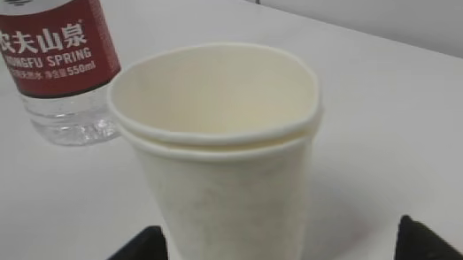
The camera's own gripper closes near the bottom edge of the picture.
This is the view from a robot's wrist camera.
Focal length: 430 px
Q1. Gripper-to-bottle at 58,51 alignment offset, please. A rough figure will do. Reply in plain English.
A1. Move 122 millimetres to the left and 26 millimetres up to align with the bottle at 58,51.

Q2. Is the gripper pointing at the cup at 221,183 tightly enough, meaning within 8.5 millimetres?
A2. No

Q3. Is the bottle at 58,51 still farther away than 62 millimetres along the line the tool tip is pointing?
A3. Yes

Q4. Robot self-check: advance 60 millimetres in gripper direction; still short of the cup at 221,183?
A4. No

